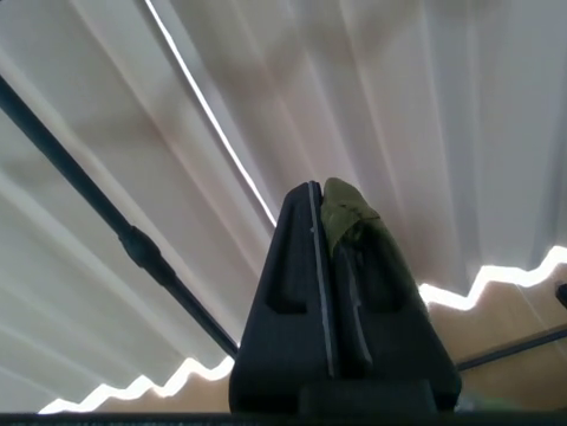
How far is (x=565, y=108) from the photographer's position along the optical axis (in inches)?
28.58

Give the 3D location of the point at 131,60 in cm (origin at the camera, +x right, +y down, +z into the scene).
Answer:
(-23.9, -23.9, 60.6)

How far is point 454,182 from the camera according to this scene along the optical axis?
32.58 inches

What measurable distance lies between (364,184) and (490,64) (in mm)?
313

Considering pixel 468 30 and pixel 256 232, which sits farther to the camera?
pixel 256 232

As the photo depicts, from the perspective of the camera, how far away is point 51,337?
41.68 inches

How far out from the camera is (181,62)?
0.60m

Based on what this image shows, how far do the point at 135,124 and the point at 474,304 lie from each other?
1003mm

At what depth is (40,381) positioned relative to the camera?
122.3 cm

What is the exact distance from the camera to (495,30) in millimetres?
620

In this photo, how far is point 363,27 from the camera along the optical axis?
23.64 inches

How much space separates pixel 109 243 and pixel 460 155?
769mm

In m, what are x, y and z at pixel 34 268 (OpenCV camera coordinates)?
(-0.561, 0.124, 0.873)

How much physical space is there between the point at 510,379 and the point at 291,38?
94.6 centimetres

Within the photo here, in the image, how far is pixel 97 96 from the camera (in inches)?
24.47

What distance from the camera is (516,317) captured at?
1.03 meters

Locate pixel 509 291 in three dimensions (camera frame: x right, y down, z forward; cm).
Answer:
(64.6, 22.4, 108.3)

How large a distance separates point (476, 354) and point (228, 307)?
67.1cm

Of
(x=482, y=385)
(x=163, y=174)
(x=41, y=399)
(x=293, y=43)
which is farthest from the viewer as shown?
(x=41, y=399)

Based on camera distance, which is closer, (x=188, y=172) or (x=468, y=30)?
(x=468, y=30)

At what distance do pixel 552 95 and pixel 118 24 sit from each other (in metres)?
0.76

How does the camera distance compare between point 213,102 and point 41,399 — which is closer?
point 213,102

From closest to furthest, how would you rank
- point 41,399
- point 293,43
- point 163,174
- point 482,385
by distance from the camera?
point 293,43
point 163,174
point 482,385
point 41,399
